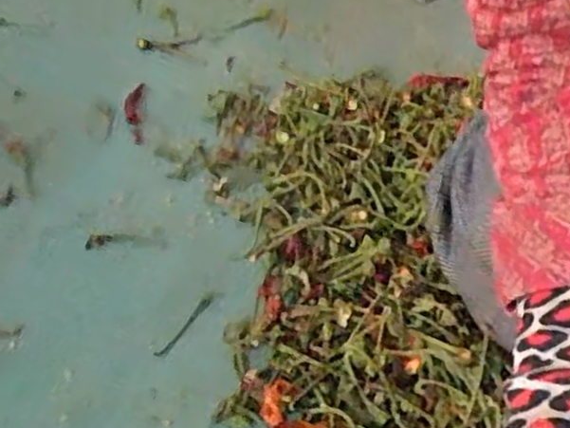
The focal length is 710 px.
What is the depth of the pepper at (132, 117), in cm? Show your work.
Opposite edges: (140, 83), (136, 144)
True size ≈ 4.4 cm
Size in the image = √((140 − 136)² + (144 − 83)²) = 61 px
Depth = focal length × true size / size in the image = 710 × 4.4 / 61 = 51.2 cm
